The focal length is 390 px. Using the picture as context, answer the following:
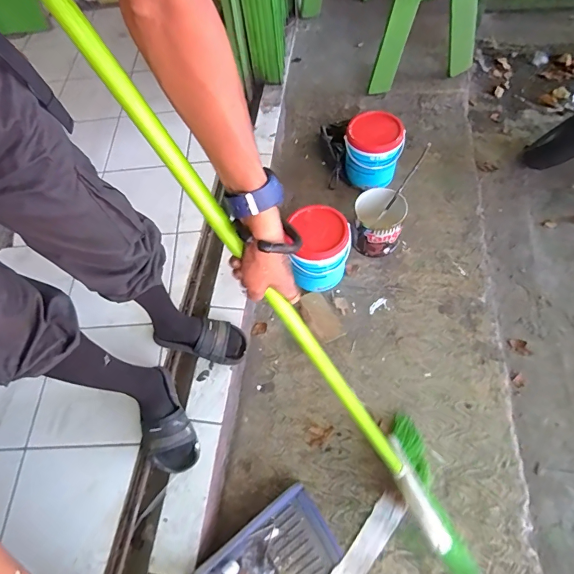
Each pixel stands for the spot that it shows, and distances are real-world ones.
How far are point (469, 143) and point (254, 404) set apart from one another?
3.845ft

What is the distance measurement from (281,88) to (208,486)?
135.6 centimetres

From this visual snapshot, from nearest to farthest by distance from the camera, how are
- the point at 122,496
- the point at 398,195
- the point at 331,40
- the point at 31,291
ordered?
the point at 31,291, the point at 122,496, the point at 398,195, the point at 331,40

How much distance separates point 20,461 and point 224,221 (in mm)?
862

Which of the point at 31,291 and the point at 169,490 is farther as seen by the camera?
the point at 169,490

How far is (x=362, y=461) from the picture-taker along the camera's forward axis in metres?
0.96

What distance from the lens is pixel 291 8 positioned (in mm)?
1719

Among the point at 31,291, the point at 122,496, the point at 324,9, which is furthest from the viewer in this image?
the point at 324,9

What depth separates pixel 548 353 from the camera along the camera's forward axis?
1.09m

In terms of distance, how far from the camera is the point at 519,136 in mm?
1489

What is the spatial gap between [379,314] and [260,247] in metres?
0.79

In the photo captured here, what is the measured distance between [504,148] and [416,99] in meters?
0.38

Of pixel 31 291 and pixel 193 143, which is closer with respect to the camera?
pixel 31 291

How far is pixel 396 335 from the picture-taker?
43.50 inches

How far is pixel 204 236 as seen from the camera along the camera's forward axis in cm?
117.7

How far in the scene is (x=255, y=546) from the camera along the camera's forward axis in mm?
883

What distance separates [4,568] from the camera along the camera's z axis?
11.65 inches

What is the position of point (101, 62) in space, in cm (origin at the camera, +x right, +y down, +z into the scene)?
(-15.9, -19.2, 32.2)

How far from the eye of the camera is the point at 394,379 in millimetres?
1050

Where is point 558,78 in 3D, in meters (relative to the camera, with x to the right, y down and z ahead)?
(1.135, -0.876, 1.642)

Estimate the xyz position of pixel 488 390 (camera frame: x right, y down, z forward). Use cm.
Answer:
(50.9, 26.1, 102.1)

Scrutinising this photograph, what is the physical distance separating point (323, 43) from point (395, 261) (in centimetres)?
107.4

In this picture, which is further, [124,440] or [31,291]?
[124,440]
